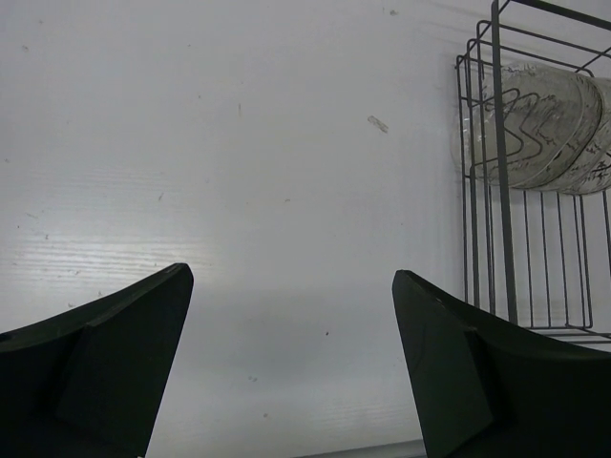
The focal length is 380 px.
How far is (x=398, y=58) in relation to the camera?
0.498m

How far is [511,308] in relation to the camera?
1.212ft

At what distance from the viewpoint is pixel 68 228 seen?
0.356m

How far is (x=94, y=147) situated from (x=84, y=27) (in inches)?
5.12

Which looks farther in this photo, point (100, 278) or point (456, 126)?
point (456, 126)

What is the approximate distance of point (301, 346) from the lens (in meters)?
0.408

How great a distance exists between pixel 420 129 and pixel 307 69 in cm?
16.6

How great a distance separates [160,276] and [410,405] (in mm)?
399

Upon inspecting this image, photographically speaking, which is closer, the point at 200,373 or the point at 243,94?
the point at 200,373

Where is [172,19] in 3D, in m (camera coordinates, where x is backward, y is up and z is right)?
(-0.414, 0.238, -0.149)

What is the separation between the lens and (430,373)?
10.7cm

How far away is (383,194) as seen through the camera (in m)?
0.463

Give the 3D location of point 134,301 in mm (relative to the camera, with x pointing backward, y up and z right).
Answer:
(-103, -19, -47)

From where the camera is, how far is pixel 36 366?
6.6 cm

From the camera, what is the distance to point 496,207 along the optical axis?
0.508 meters

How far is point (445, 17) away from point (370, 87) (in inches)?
7.00

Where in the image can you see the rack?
(503, 239)

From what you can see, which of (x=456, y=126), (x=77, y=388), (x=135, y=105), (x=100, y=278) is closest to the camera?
(x=77, y=388)
